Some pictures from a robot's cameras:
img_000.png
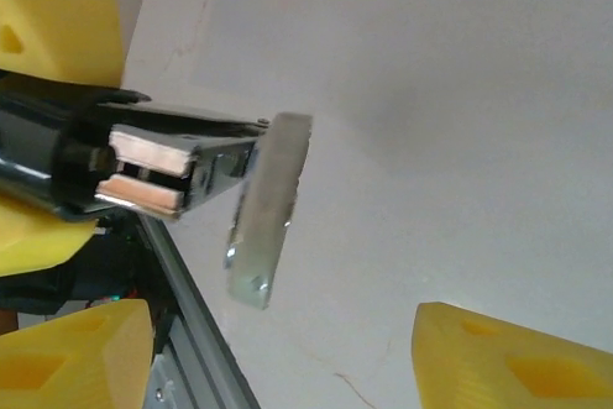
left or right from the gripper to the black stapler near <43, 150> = left
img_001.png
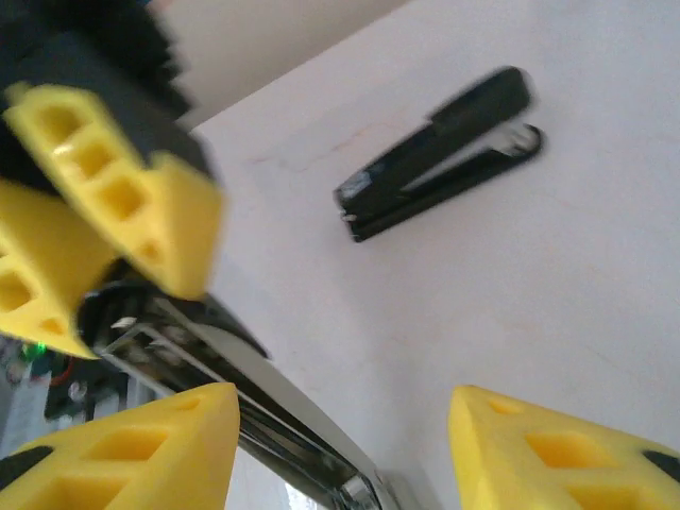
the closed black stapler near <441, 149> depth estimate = 0.273 meters
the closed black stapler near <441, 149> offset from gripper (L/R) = right: 0.064 meters
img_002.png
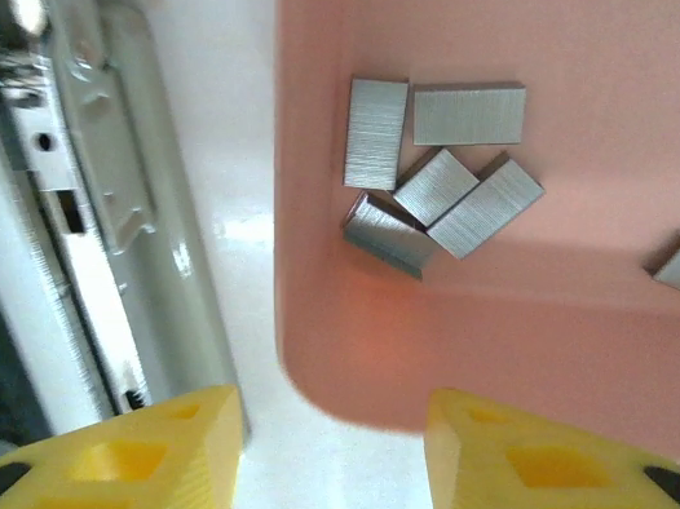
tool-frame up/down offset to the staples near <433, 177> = up: 0.030 meters
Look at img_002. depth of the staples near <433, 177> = 0.118 meters
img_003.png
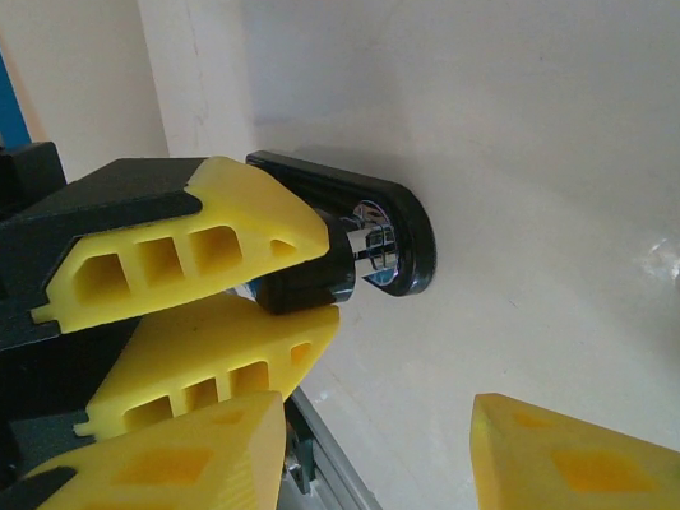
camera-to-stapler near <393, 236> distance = 0.152 meters
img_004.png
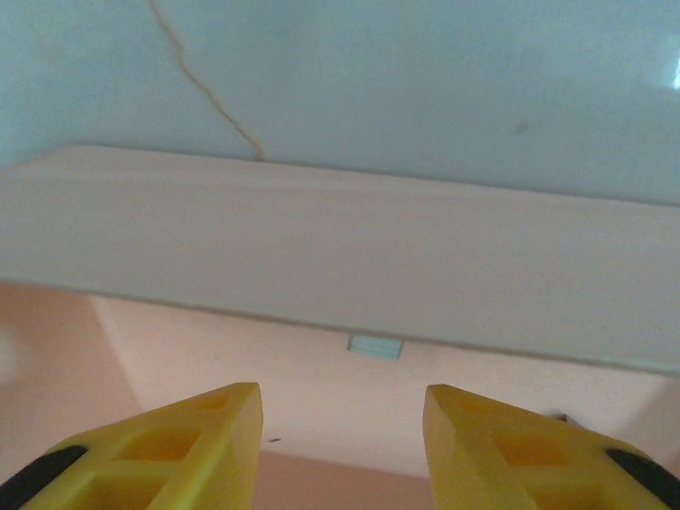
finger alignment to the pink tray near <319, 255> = left: 0.004 meters, up: 0.048 meters
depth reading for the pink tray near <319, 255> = 0.053 meters
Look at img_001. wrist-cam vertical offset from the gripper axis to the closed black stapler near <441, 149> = up: 0.011 meters
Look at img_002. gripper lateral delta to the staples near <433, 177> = right: 0.023 meters
